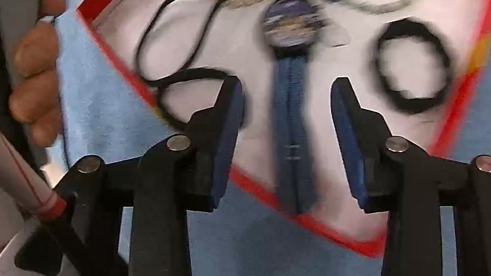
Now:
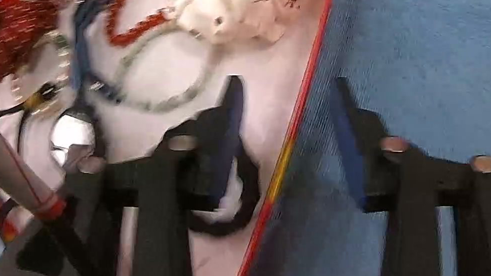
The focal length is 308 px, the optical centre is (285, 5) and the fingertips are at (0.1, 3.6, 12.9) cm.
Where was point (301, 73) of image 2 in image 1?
[476, 11]
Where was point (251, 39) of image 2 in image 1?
out of view
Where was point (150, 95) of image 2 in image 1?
[366, 0]
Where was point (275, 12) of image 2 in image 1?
out of view
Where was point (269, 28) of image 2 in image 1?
out of view
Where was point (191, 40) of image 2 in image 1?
out of view
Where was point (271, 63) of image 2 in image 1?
out of view
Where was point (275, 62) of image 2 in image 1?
out of view
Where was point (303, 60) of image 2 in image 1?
[476, 2]
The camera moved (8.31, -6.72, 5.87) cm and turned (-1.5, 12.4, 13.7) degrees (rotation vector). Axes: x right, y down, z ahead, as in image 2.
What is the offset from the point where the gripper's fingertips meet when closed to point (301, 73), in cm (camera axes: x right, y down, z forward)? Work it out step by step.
In image 1: (476, 11)
Lens distortion: too large to triangulate
Depth ≈ 15.7 cm
Right of the camera = (x - centre x) × depth / focal length = (301 - 285) × 15.7 / 308 = 0.8 cm
Down from the camera = (y - centre y) × depth / focal length = (73 - 5) × 15.7 / 308 = 3.5 cm
From the fingertips = (right, down, depth) - fingertips = (0.8, 3.5, 15.7) - (0.1, 3.6, 12.9) = (0.7, -0.1, 2.8) cm
Would the fingertips close on that exact spot? no
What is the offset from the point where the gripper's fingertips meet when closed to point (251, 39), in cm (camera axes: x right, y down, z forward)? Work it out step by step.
In image 1: out of view, so can't triangulate
Depth ≈ 17.0 cm
Right of the camera = (x - centre x) × depth / focal length = (251 - 285) × 17.0 / 308 = -1.9 cm
Down from the camera = (y - centre y) × depth / focal length = (39 - 5) × 17.0 / 308 = 1.9 cm
From the fingertips = (right, down, depth) - fingertips = (-1.9, 1.9, 17.0) - (0.1, 3.6, 12.9) = (-2.0, -1.7, 4.1) cm
Would the fingertips close on that exact spot? no
